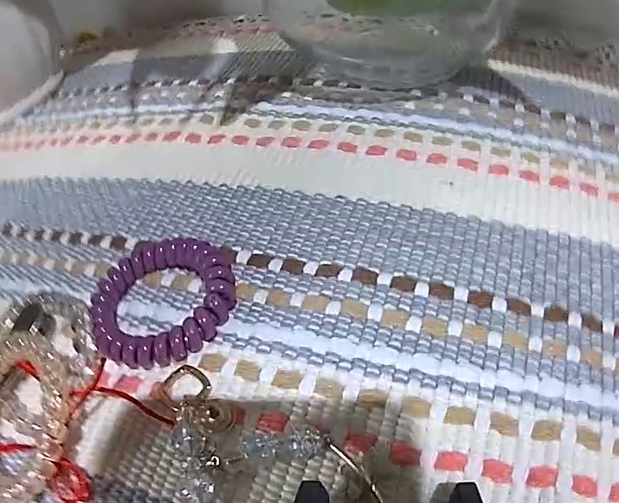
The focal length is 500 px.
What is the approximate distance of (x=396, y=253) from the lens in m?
0.173

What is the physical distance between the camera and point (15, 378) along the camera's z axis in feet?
0.511

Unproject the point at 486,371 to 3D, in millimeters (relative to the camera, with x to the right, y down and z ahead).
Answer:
(52, 35, 138)

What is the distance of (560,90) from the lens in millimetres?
238

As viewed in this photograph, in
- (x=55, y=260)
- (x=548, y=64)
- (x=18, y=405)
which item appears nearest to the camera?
(x=18, y=405)

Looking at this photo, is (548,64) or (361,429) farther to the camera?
(548,64)

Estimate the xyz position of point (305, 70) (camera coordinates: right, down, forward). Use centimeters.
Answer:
(-0.5, -10.3, 27.2)

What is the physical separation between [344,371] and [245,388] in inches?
1.20

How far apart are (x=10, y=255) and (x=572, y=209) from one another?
24.7cm

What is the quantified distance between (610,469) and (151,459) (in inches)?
5.29

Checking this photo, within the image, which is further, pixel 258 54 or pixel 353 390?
pixel 258 54

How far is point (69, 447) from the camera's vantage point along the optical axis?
0.142 m

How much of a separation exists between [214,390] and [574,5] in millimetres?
299

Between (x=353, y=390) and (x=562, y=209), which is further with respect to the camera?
(x=562, y=209)

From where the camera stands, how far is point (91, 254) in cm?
19.8

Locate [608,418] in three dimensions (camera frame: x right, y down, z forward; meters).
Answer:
(0.087, 0.046, 0.121)

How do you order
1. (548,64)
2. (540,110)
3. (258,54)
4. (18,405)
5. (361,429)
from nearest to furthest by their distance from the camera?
(361,429) → (18,405) → (540,110) → (548,64) → (258,54)

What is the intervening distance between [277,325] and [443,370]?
2.14 inches

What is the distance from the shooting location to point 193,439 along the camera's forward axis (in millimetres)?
137

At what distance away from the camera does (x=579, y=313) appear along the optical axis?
146mm

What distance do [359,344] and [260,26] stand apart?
0.862 feet

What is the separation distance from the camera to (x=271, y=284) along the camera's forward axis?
0.563ft

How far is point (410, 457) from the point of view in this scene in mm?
124
